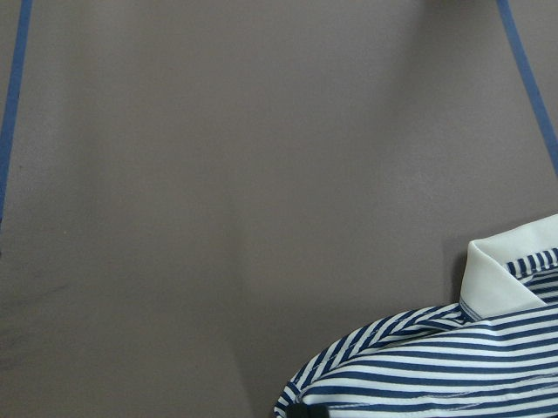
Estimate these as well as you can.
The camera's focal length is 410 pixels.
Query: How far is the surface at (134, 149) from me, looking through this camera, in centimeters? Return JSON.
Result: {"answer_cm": 29.5}
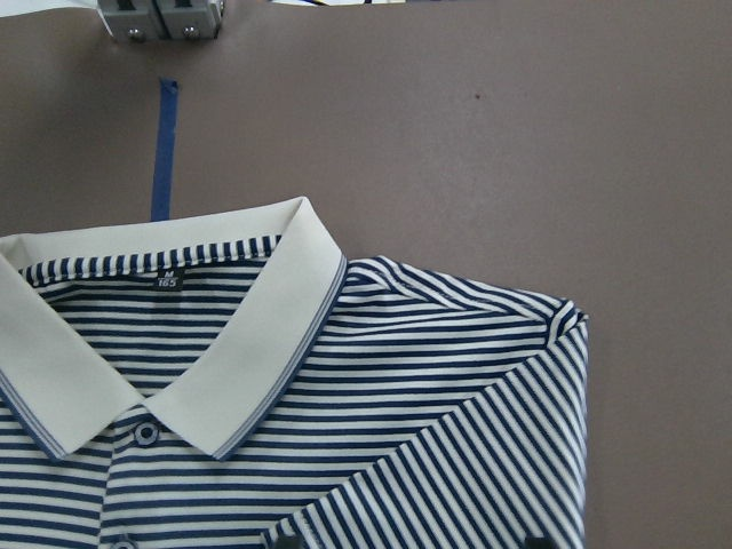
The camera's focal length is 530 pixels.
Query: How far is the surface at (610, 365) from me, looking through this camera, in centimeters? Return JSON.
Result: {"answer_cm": 26.8}
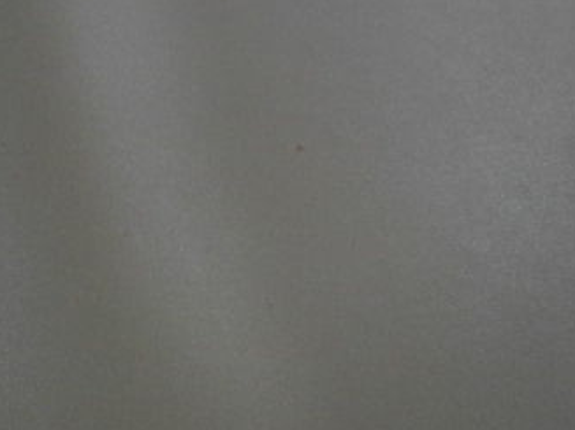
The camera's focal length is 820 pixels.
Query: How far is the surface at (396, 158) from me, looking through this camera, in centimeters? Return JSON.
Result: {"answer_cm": 26.5}
